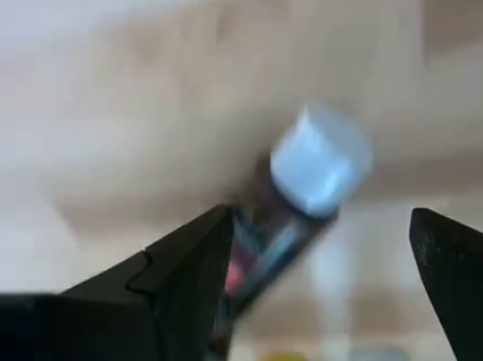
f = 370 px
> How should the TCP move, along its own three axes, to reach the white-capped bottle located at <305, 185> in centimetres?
left 0.6 cm, then up 0.8 cm, then forward 0.8 cm
